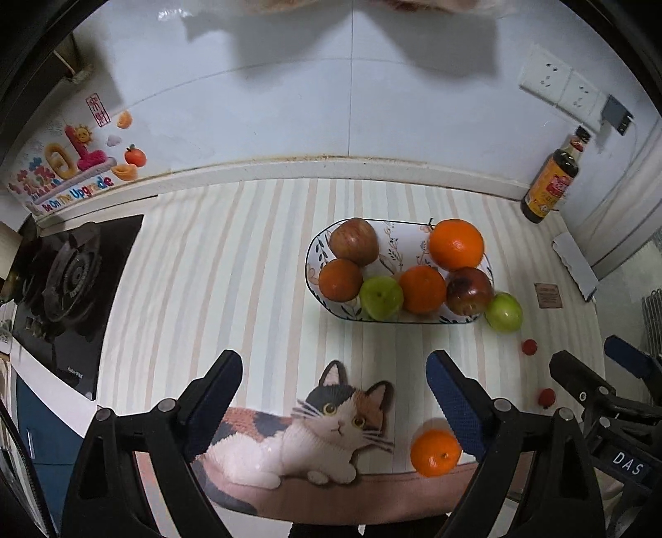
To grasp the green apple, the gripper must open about 5.2 centimeters.
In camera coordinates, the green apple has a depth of 27.8 centimeters.
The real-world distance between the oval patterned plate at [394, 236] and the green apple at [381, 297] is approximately 13.5 centimeters.
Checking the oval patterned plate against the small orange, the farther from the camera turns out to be the oval patterned plate.
